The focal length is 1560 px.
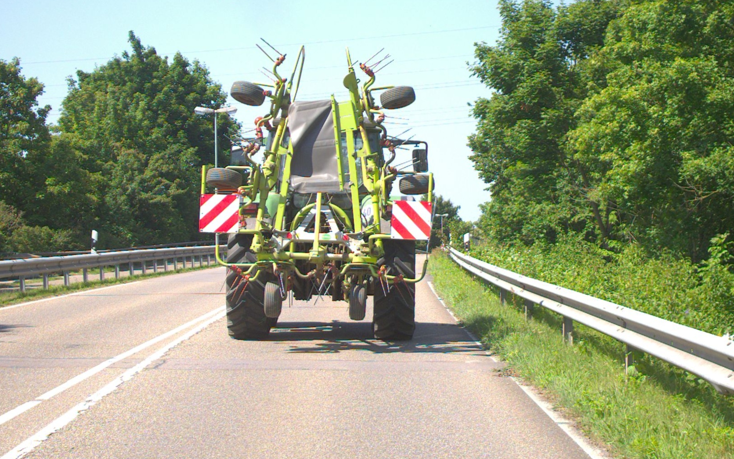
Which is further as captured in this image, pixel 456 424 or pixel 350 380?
pixel 350 380

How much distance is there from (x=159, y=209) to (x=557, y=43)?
3729 centimetres

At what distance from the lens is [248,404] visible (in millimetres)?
12373

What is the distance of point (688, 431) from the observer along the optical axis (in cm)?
973

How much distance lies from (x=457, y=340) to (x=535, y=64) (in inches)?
913

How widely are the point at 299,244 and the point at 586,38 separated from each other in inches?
982

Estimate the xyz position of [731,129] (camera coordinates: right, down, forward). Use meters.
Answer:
(6.63, -1.82, 28.52)

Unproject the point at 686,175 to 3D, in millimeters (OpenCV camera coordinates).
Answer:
(6187, -1027, 30339)

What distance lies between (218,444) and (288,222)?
6.88m

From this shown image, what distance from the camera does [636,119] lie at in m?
28.1

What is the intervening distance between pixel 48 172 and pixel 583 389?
5598cm

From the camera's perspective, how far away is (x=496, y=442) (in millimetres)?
10402

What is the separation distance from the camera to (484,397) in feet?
42.5

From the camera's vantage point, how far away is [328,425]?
36.5 ft

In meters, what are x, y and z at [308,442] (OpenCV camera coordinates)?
(-0.39, 1.39, 10.26)

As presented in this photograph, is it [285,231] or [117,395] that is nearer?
[117,395]

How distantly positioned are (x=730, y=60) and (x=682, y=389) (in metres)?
16.3

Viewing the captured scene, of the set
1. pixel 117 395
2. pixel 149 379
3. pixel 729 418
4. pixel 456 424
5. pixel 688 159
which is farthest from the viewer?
pixel 688 159

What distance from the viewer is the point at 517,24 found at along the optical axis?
42.6 m

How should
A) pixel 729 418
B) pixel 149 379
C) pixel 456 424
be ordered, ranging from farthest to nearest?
1. pixel 149 379
2. pixel 456 424
3. pixel 729 418

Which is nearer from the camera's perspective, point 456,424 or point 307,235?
point 456,424

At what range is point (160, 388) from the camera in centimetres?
1345

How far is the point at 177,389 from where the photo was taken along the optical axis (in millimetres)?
13486
